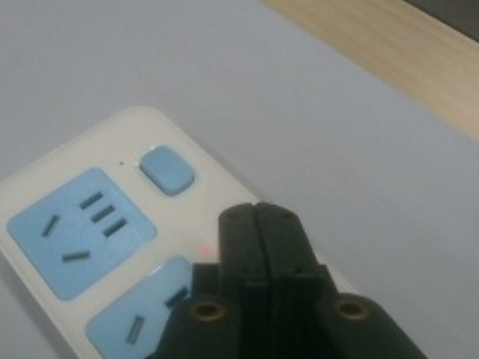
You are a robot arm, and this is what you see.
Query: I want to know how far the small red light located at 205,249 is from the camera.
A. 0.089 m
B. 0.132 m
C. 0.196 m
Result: B
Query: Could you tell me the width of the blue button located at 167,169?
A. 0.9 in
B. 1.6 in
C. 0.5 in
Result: C
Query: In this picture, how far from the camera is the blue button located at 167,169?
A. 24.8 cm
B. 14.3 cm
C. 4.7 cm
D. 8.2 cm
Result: B
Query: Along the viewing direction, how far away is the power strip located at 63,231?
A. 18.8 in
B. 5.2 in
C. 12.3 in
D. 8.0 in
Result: B
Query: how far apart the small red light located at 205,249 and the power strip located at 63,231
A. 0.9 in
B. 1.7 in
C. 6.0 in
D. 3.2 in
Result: B
